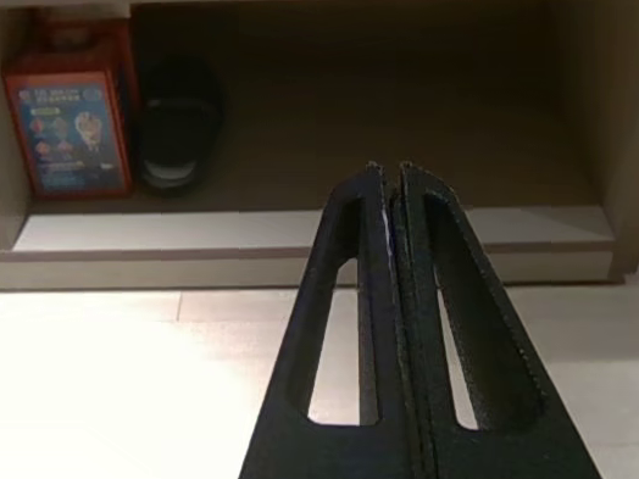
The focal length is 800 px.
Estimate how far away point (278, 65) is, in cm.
137.2
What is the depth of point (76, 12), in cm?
109.3
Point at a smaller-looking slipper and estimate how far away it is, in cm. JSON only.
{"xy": [184, 96], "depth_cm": 116.3}
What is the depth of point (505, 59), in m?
1.374
